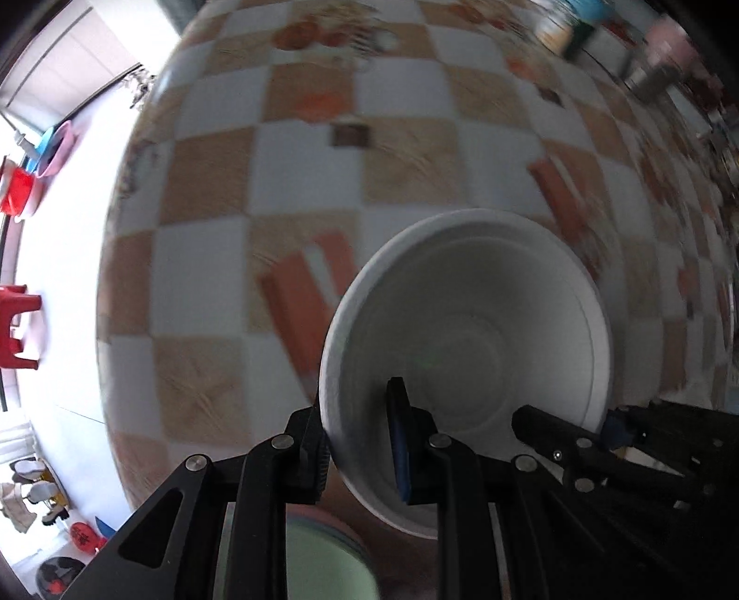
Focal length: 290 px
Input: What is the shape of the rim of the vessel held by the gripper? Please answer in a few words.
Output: Round, nearly circular
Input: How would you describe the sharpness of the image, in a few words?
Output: Somewhat blurry
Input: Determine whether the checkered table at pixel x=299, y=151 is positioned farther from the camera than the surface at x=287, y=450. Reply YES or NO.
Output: YES
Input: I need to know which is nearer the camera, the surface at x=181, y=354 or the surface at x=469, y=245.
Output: the surface at x=469, y=245
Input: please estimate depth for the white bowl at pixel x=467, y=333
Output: about 14.0 cm
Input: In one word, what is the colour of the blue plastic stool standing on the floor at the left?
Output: Red
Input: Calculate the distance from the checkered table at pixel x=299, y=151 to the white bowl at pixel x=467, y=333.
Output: about 15.2 cm
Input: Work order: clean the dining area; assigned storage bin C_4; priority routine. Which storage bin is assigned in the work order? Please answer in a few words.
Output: Storage bin C_4
